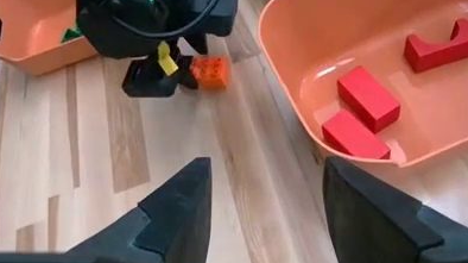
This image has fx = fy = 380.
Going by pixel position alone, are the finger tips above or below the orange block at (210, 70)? Below.
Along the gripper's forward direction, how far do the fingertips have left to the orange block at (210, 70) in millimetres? About 347 mm.
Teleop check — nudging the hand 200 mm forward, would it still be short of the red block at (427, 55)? Yep.
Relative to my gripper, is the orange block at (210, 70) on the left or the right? Left.
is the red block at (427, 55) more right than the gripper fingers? Yep.
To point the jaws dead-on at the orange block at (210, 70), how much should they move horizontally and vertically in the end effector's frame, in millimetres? 29 mm to the left, 60 mm down.
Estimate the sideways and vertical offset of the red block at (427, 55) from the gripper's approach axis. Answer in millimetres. 191 mm to the right, 27 mm down.
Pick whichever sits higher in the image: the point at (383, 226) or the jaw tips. The jaw tips.
